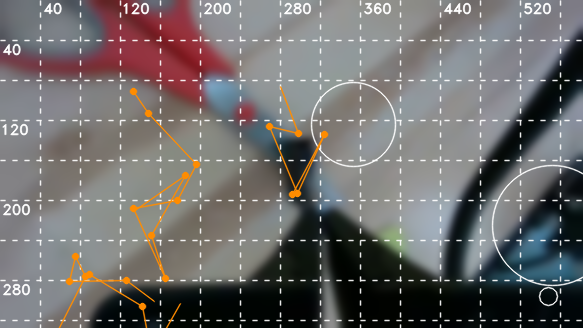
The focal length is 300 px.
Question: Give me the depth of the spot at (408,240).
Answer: 19.5 cm.

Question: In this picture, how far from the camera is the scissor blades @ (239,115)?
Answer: 13.5 cm.

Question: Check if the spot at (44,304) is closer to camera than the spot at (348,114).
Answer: Yes.

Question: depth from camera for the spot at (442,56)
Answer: 18.8 cm.

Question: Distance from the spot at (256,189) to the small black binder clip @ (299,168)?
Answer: 2.7 cm.

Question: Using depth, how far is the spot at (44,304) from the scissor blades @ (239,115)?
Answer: 11.3 cm.

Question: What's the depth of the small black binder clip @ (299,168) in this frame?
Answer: 13.7 cm.

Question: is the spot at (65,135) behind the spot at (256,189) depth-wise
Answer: No.

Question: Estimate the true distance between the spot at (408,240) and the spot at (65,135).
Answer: 19.5 cm.

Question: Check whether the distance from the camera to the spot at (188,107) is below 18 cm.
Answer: Yes.

